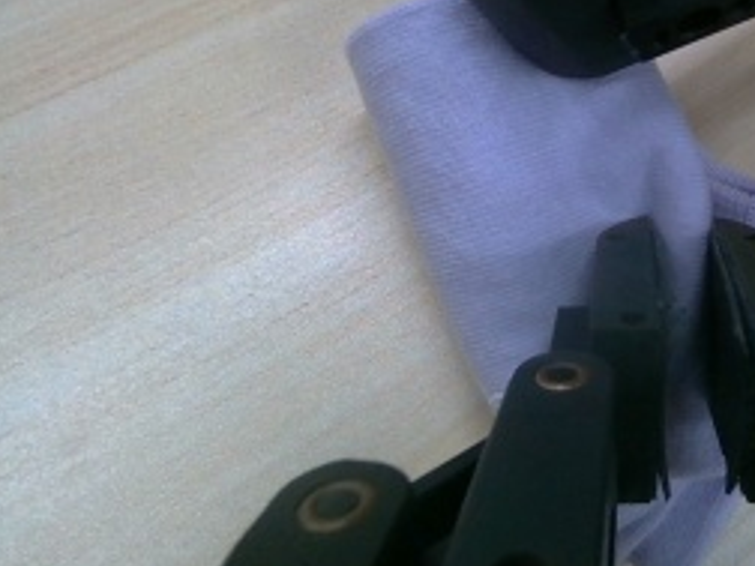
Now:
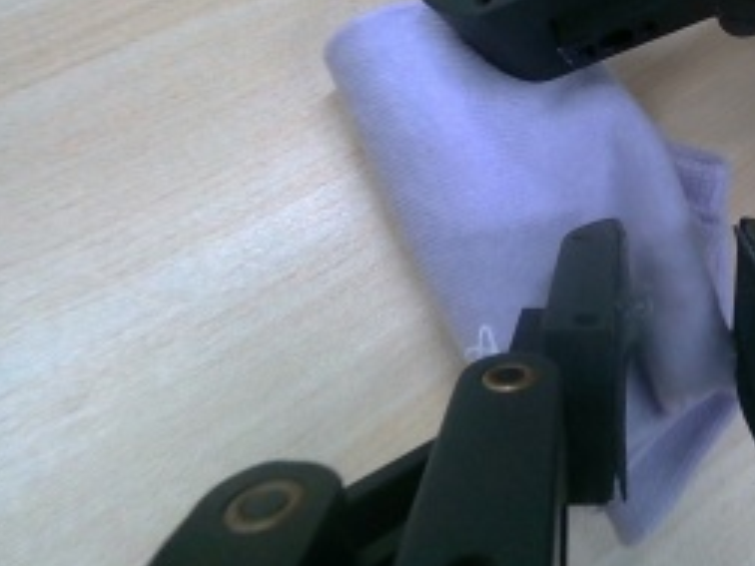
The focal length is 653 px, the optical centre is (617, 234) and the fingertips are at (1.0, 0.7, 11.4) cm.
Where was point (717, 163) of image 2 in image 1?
out of view
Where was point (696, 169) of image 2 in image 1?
[742, 201]
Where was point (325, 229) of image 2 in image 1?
[340, 253]
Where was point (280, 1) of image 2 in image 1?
[294, 12]
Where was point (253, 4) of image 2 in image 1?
[266, 16]
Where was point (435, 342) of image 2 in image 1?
[457, 376]
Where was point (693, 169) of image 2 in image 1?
[739, 201]
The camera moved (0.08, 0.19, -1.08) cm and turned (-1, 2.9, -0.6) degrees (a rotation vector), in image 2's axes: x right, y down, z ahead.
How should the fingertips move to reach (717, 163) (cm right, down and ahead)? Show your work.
Same point in image 1: out of view, so can't triangulate
Depth by eye ≈ 12.4 cm
Right of the camera = (x - centre x) · depth / focal length = (717 - 617) · 12.4 / 653 = 1.9 cm
Down from the camera = (y - centre y) · depth / focal length = (163 - 234) · 12.4 / 653 = -1.3 cm
Offset = (right, down, depth) - fingertips = (1.9, -1.3, 12.4) - (1.0, 0.7, 11.4) = (0.9, -2.0, 1.0) cm
Between the fingers? no
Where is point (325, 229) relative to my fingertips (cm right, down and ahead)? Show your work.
Same point in image 1: (340, 253)
Lens distortion: small
With the camera's turn undone = (340, 253) rotated by (1, -2.9, 0.6) degrees = (300, 239)
Disparity in x = 300 - 325 = -25 px
Pixels from centre = 300 - 617 = -317 px
Depth = (focal length · move right - pixels from centre · move ahead) / disparity = (653 · 0.08 - (-317) · (-1.08)) / (-25) = (52.24 - 342.36) / (-25) = -290.12 / (-25) = 11.6 cm
Right of the camera = (x - centre x) · depth / focal length = (325 - 617) · 11.6 / 653 = -5.2 cm
Down from the camera = (y - centre y) · depth / focal length = (229 - 234) · 11.6 / 653 = -0.1 cm
Offset = (right, down, depth) - fingertips = (-5.2, -0.1, 11.6) - (1.0, 0.7, 11.4) = (-6.2, -0.8, 0.2) cm
Between the fingers? no
